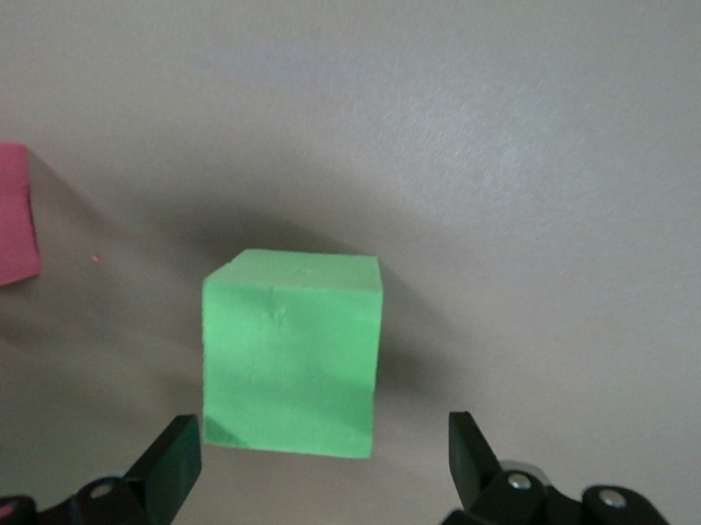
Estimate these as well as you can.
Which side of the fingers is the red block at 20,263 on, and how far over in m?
left: 0.136m
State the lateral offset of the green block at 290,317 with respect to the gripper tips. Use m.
left: 0.009m
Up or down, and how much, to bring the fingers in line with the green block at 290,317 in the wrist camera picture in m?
up: 0.047m
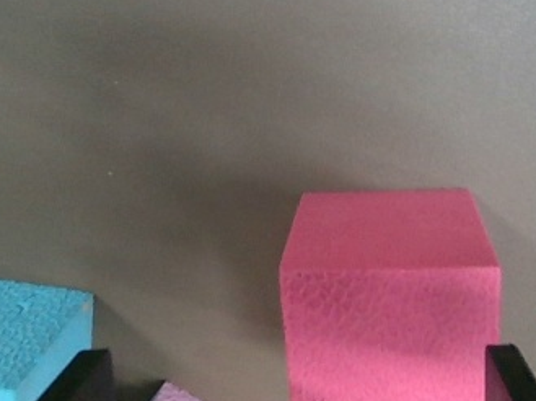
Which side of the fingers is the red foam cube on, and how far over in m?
right: 0.023m
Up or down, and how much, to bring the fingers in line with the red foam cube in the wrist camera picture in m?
up: 0.020m
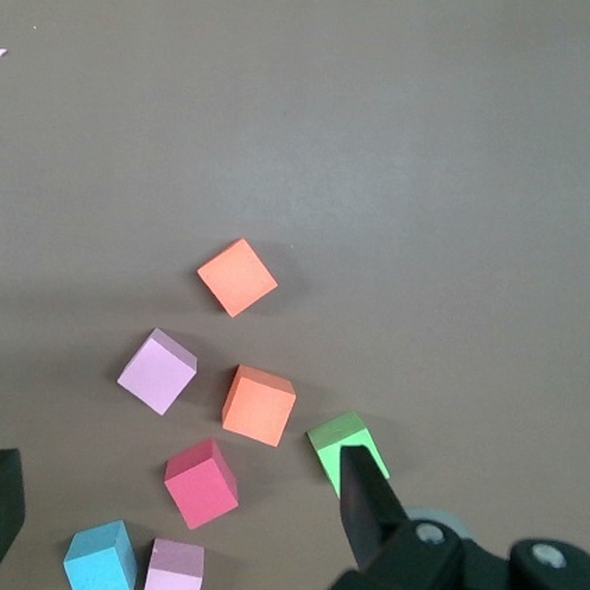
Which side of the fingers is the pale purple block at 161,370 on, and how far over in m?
left: 0.044m
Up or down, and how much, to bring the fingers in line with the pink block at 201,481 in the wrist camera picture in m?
down: 0.224m
